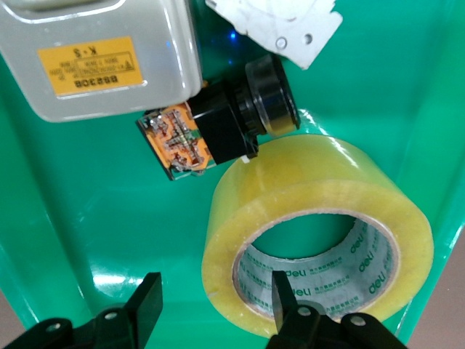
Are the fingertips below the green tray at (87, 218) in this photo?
yes
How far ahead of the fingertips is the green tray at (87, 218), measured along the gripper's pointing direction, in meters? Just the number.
0.017
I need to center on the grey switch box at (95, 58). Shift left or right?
left
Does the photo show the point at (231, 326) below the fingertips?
yes
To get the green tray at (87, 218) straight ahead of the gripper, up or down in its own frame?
up
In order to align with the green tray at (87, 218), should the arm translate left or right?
left
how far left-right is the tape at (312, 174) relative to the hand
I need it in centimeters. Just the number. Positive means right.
4.2
